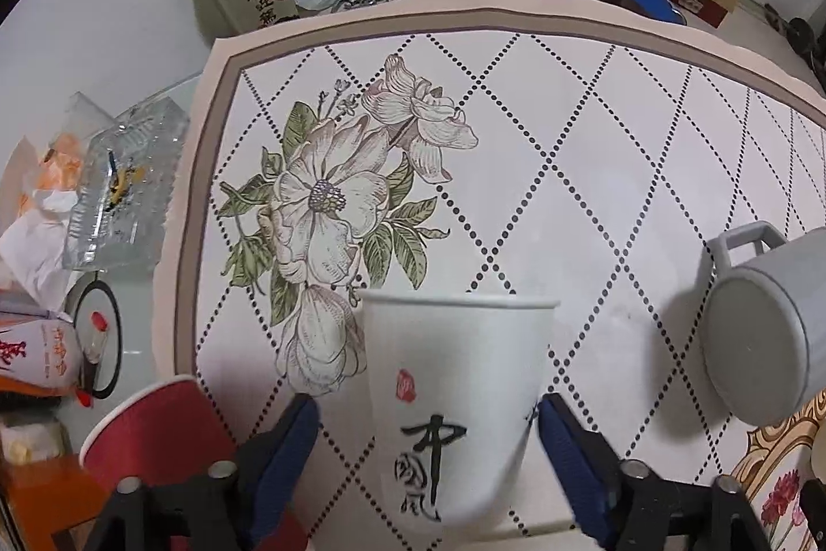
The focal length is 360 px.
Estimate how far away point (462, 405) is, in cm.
9.8
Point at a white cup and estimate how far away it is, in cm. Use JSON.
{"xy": [454, 373], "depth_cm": 9.7}
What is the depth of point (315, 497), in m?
0.164
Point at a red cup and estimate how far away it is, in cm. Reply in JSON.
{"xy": [165, 435], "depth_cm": 11.3}
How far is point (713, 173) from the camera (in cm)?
15.7
